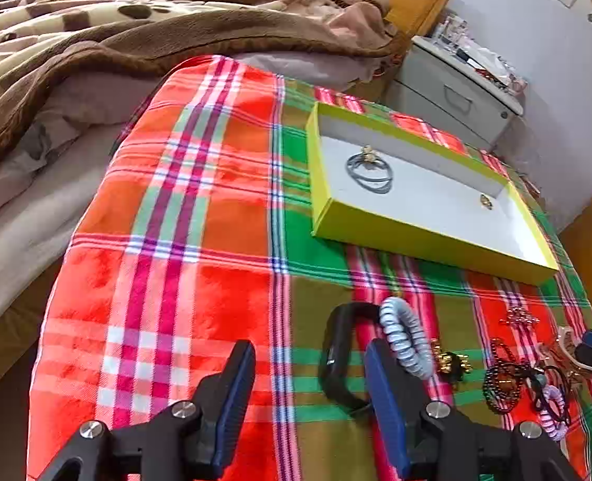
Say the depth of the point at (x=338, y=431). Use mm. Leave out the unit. 139
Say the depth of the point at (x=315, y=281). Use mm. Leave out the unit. 190
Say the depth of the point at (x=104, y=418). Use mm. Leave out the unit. 106
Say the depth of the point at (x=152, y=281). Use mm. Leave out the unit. 157
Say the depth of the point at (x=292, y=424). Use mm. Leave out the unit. 135
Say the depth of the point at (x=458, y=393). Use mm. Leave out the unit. 172
